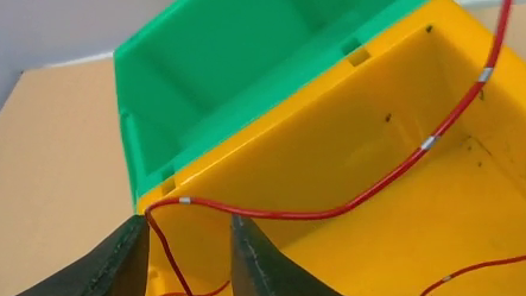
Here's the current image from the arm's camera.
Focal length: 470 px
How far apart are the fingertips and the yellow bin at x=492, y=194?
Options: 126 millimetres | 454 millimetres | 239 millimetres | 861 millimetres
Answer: 126 millimetres
